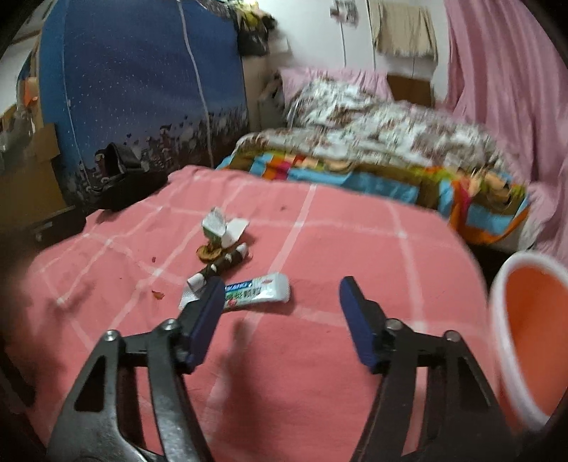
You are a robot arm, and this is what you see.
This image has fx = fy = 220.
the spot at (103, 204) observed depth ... 10.4in.
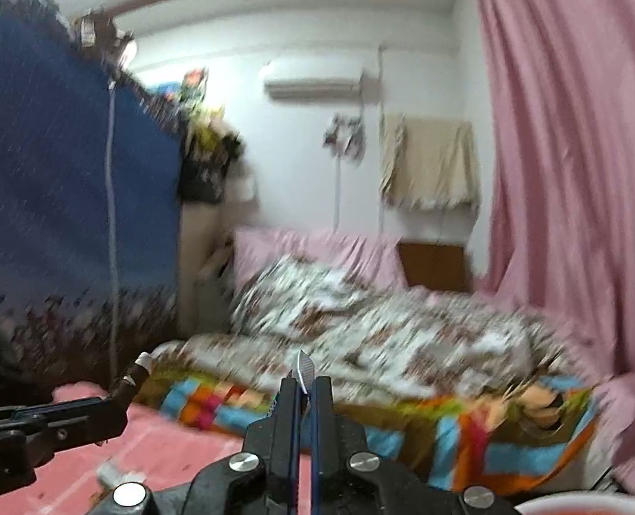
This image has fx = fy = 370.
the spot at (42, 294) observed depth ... 36.1in.
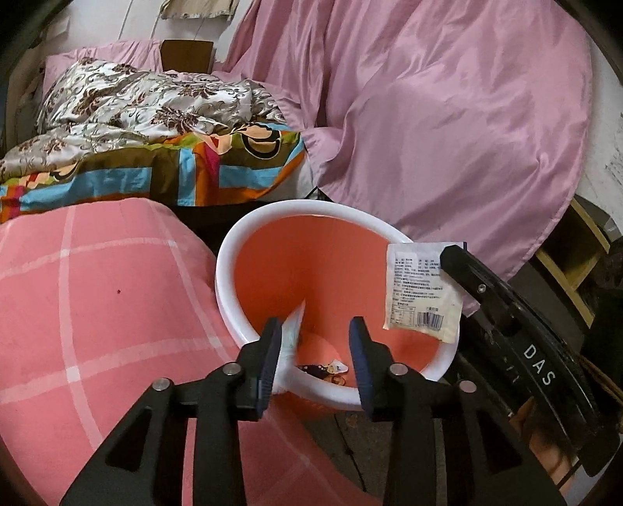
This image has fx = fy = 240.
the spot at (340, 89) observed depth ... 30.9in.
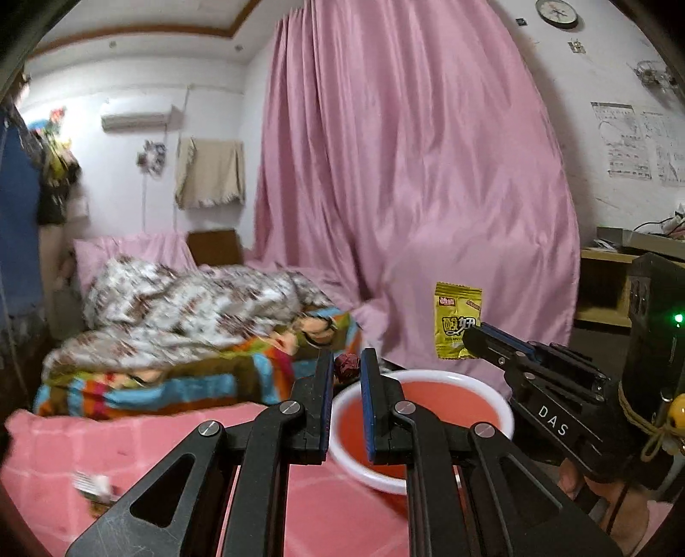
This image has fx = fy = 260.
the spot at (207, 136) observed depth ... 87.0in.
